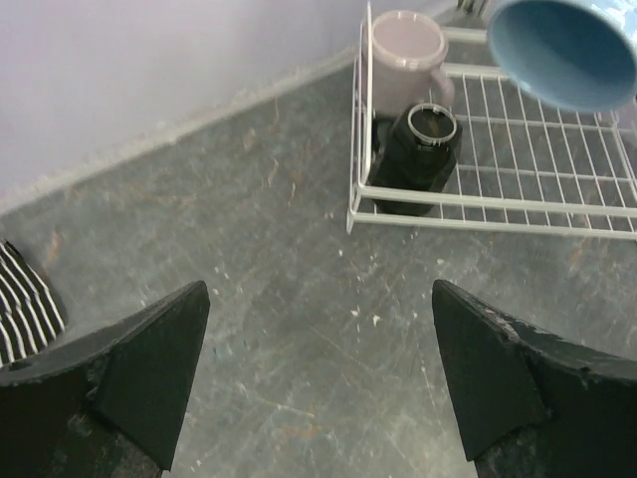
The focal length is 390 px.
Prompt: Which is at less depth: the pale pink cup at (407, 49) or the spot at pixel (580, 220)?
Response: The pale pink cup at (407, 49).

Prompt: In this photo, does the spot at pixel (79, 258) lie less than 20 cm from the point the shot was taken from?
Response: No.

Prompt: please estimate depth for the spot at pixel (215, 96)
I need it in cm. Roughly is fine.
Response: About 52 cm from the camera.

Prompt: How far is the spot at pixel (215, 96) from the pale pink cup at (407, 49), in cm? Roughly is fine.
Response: Somewhere around 26 cm.

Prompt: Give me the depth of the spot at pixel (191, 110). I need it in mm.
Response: It's roughly 518 mm from the lens.

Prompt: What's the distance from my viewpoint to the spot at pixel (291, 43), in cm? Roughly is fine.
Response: I'd say 53 cm.

